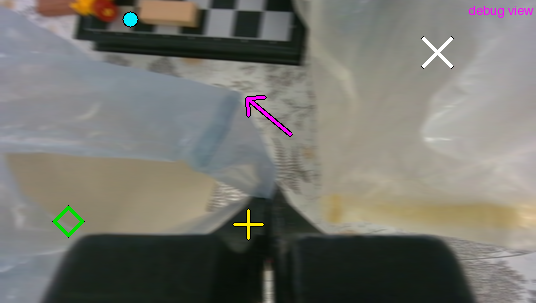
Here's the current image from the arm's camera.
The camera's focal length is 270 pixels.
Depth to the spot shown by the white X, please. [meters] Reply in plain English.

About 0.121 m from the camera.

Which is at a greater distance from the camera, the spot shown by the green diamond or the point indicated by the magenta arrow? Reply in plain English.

Looks like the point indicated by the magenta arrow.

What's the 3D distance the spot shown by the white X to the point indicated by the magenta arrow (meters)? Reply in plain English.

Around 0.268 m, point to point.

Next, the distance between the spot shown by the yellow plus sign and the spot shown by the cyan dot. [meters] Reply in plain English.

That's roughly 0.387 m.

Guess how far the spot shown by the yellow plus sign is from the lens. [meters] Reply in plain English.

It's 0.088 m away.

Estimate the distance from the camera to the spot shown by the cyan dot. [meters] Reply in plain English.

Roughly 0.363 m from the viewpoint.

